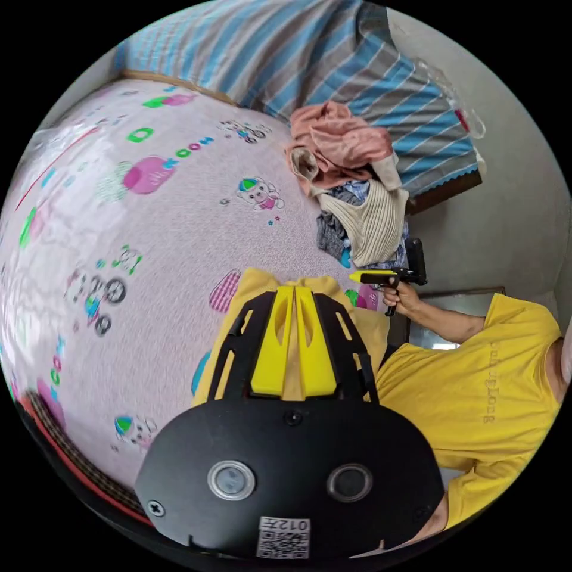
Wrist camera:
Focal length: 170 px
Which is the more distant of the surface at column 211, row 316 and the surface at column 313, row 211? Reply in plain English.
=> The surface at column 313, row 211 is more distant.
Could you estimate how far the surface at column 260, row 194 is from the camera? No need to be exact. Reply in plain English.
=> Looks like 487 millimetres.
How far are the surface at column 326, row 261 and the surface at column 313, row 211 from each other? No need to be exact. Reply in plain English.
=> My estimate is 207 millimetres.
